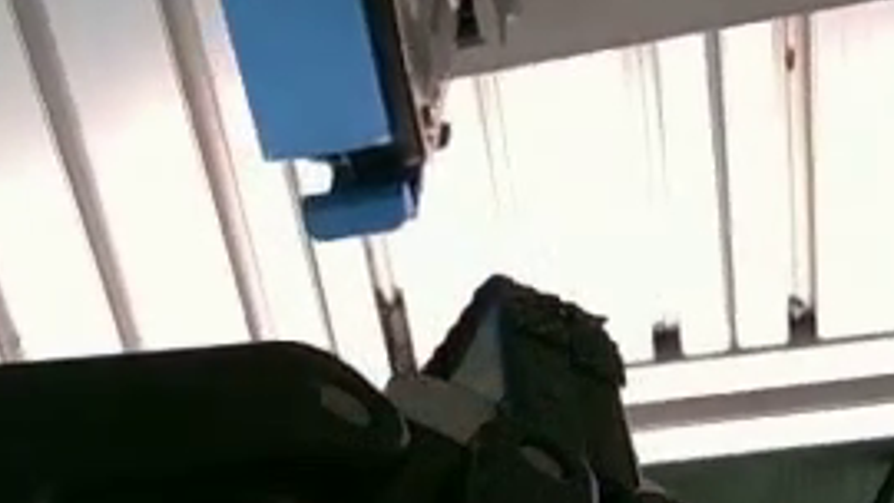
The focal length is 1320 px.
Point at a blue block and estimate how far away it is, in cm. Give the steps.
Pixel: (302, 47)
Edges: (247, 79), (372, 50)
Size in pixels = sqrt((372 - 247)^2 + (79 - 50)^2) = 128 px
Actual size: about 2.0 cm
Depth = focal length * actual size / size in pixels = 1320 * 2.0 / 128 = 20.6 cm
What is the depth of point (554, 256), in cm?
38.3
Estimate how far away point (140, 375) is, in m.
0.101
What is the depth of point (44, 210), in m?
0.384
